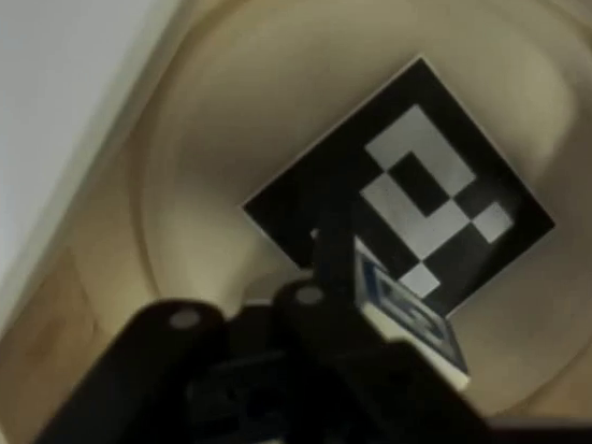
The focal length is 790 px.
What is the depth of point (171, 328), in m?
0.113
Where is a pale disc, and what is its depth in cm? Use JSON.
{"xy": [291, 56], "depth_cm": 17.1}
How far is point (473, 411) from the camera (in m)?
0.090
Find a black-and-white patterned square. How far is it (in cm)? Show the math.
Pixel: (449, 212)
Edge pixels: (331, 131), (468, 296)
Size in pixels = sqrt((468 - 331)**2 + (296 - 131)**2) = 214 px
True size ~ 5.2 cm
Distance from the camera = focal length * true size / size in pixels = 790 * 5.2 / 214 = 19.2 cm
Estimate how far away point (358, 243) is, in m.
0.180
